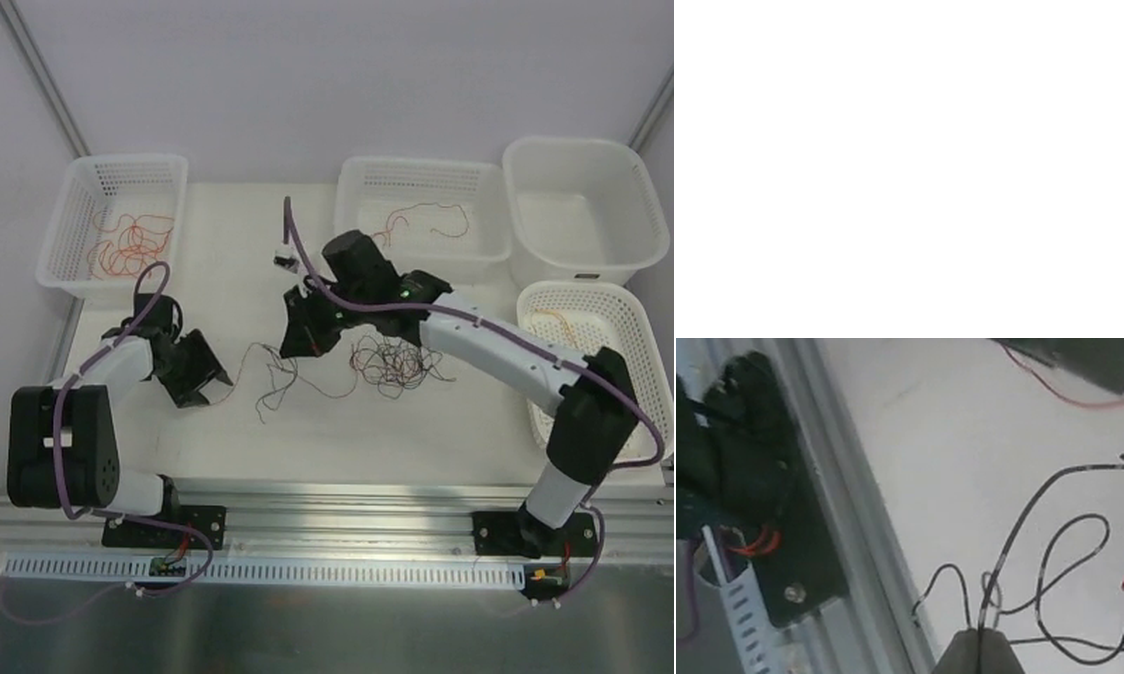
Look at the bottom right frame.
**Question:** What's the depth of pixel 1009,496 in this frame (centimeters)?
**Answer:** 36.3 cm

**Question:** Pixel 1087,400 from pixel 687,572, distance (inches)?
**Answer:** 13.6 in

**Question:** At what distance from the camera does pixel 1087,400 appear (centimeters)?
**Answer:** 34.1 cm

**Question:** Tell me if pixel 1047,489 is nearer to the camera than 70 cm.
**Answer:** Yes

